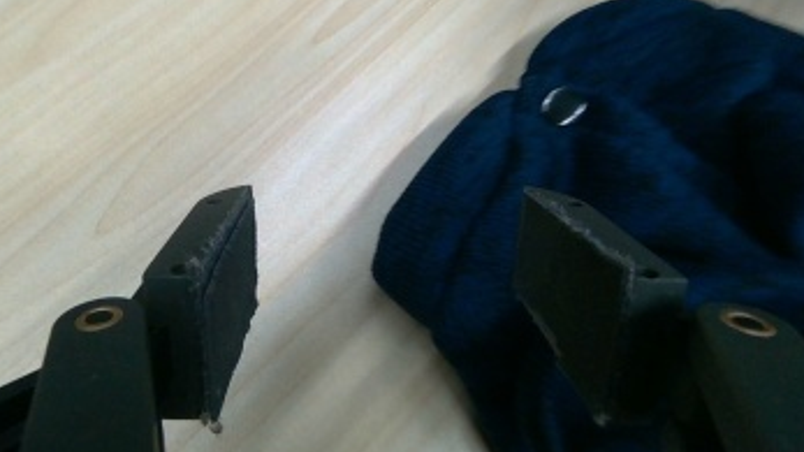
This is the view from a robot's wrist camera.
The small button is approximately 1.2 cm in width.
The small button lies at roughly 15.6 cm from the camera.
